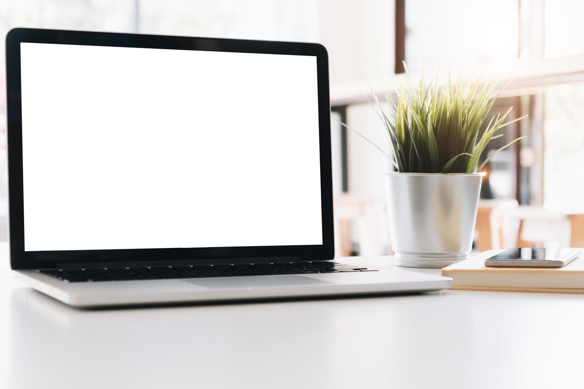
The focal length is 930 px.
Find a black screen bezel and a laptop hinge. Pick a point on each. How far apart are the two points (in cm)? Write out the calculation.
Black screen bezel: at (155, 255), depth ≈ 88.1 cm
Laptop hinge: at (179, 261), depth ≈ 88.6 cm
Gap in the image plane ≈ 2.3 cm
Depth gap = 88.6 - 88.1 = 0.5 cm
Distance = sqrt(gap in the image plane^2 + depth gap^2) = sqrt(2.3^2 + 0.5^2) = 2.4 cm
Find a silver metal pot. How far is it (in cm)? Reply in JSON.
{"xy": [431, 216], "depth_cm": 96.9}
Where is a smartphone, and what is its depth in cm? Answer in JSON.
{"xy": [532, 257], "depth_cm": 84.2}
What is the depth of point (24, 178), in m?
0.856
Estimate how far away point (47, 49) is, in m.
0.879
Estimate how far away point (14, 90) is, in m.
0.863
